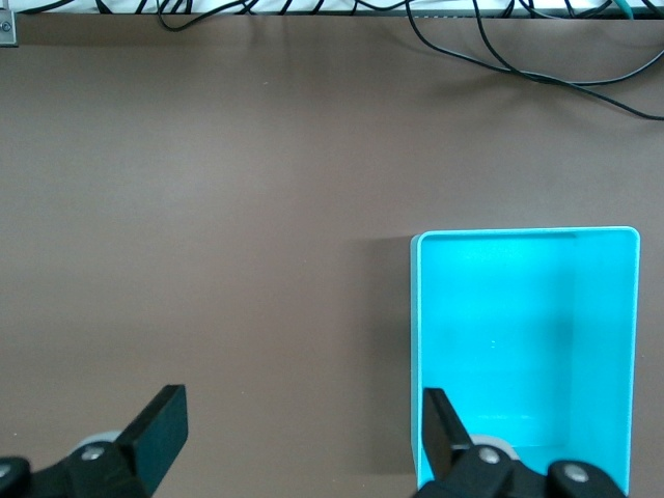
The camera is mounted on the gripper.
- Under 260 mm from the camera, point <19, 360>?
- Nope
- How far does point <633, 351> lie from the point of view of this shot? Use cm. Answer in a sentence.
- Point <633, 351> sits 43.8 cm from the camera.
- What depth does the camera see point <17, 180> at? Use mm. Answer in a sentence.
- Point <17, 180> sits 536 mm from the camera.
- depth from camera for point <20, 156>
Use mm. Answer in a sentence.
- From the viewpoint of this photo, point <20, 156> is 534 mm away.
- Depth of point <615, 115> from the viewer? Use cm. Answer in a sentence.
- Looking through the camera, point <615, 115> is about 51.9 cm away.
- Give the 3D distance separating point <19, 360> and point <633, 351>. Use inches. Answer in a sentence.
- Point <19, 360> and point <633, 351> sit about 30.7 in from each other.
